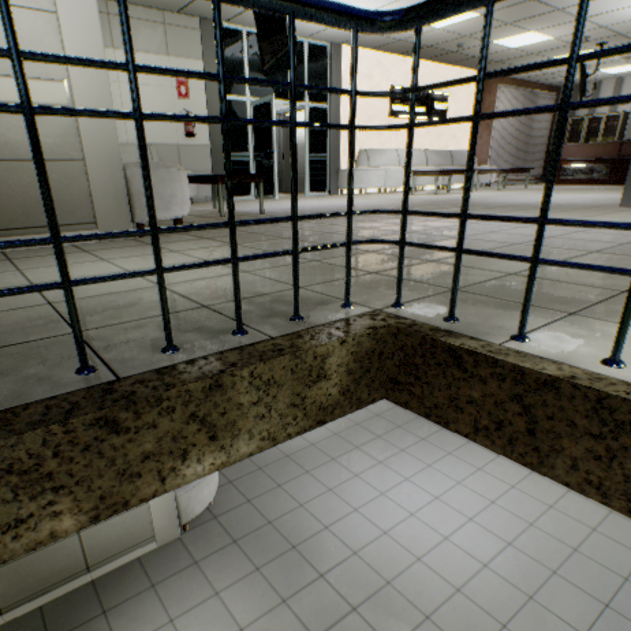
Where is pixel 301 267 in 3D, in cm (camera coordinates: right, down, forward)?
(-9, -27, 260)

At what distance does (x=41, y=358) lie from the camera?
127cm

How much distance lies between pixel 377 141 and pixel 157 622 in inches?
467

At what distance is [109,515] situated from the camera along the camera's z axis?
1.04 meters

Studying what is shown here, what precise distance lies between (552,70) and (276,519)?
1572 cm

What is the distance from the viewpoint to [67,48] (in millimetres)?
3381

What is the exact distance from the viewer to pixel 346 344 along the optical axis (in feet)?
4.78

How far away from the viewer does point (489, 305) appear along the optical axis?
1801mm

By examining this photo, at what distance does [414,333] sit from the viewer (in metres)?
1.50

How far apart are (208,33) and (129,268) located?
8.23 m

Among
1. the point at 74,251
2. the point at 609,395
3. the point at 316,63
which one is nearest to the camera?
the point at 609,395

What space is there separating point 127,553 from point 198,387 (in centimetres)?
463

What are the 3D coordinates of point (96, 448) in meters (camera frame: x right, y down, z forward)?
(-0.52, 0.32, 0.98)

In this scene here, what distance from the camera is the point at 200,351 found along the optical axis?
133cm

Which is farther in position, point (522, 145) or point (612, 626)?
point (522, 145)

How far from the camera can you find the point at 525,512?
17.9ft

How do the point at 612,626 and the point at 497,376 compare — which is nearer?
the point at 497,376

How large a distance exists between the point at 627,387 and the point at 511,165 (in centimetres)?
1766

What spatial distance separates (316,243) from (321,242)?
8cm

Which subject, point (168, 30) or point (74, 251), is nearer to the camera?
point (74, 251)

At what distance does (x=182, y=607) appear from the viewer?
406cm

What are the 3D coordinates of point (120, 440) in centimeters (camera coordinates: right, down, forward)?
(-48, 31, 102)

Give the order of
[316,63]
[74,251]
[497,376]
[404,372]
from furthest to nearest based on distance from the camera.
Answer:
[316,63] > [74,251] > [404,372] > [497,376]
